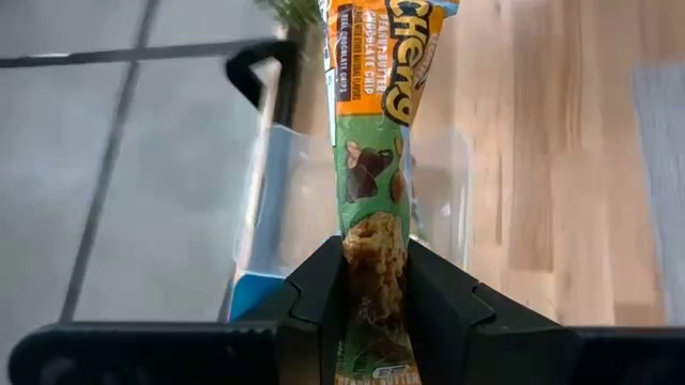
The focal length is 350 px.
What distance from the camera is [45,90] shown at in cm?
181.0

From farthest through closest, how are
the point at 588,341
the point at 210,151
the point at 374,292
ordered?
the point at 210,151 → the point at 374,292 → the point at 588,341

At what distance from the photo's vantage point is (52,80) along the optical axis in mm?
1814

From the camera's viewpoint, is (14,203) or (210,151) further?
(14,203)

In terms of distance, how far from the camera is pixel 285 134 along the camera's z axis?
402 millimetres

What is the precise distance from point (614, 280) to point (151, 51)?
1.974 metres

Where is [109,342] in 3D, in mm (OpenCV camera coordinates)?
(-24, 15, 35)

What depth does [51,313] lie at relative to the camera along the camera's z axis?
1451mm

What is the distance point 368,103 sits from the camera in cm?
8.9

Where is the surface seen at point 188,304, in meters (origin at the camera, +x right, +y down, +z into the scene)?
(-0.591, 0.411, 1.303)

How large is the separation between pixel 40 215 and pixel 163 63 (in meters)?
0.917

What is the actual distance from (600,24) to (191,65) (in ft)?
5.339

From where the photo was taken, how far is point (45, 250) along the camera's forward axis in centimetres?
154.5

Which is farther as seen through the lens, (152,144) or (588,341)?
(152,144)

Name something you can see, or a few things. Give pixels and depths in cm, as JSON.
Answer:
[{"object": "green-and-orange granola bar", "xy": [375, 150], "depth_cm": 8.9}, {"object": "wrapper", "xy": [373, 262], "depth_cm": 8.9}]

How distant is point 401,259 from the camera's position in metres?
0.090

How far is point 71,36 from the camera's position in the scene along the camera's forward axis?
1863mm

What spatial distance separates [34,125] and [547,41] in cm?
229.7
